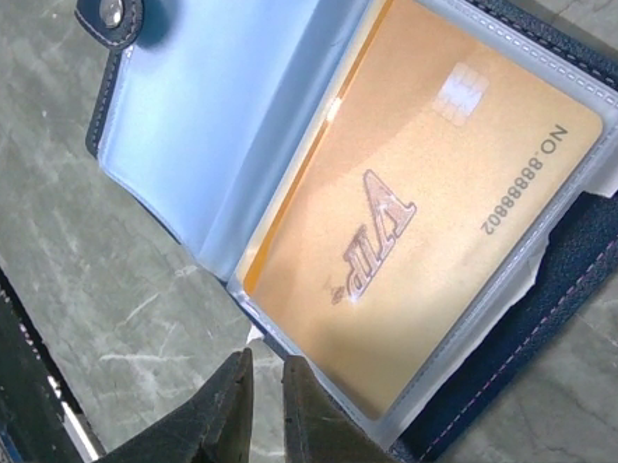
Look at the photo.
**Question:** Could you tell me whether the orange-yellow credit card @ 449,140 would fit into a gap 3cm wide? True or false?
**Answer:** False.

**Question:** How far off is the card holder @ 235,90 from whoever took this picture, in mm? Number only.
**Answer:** 159

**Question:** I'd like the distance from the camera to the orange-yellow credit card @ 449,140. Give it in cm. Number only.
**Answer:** 12.8

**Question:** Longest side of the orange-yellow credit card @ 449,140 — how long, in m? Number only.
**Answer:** 0.085

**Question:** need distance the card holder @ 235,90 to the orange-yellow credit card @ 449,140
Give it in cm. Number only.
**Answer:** 6.1

